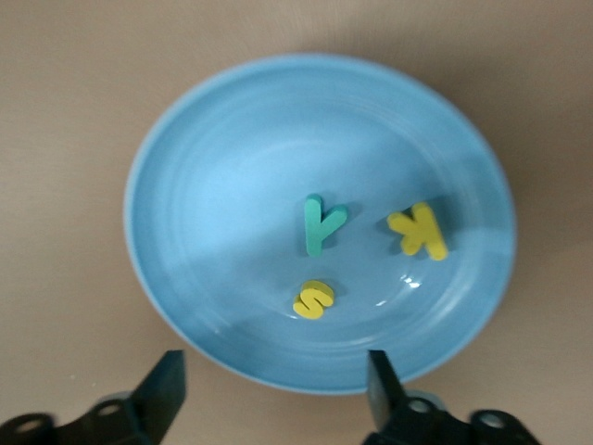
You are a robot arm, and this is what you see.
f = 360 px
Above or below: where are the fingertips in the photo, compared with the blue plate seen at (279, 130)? below
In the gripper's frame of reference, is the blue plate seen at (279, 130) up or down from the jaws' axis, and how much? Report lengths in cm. 10.8 centimetres up
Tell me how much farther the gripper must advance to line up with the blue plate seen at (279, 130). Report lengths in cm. around 2.4 centimetres
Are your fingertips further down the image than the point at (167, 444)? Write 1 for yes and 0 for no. 0
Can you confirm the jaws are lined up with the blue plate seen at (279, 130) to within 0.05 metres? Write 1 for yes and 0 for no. 0
